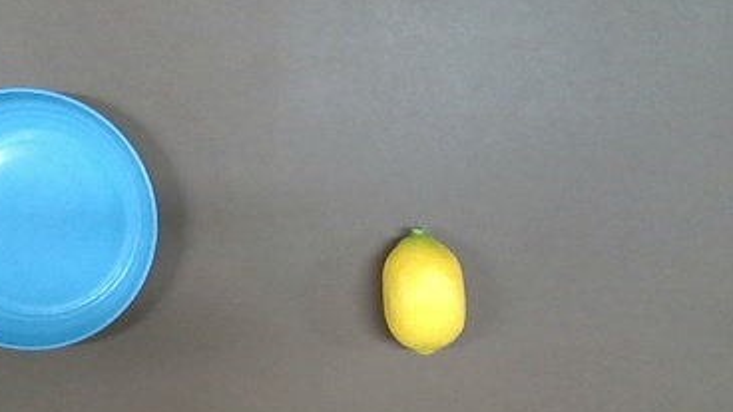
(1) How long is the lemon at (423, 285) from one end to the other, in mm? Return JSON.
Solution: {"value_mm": 88}
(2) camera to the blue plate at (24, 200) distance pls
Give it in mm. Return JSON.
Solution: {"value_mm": 587}
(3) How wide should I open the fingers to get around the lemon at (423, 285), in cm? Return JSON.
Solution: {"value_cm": 5.8}
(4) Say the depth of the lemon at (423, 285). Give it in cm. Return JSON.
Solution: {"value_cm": 54.0}
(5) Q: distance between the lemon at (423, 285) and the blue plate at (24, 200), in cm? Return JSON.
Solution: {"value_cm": 30.5}
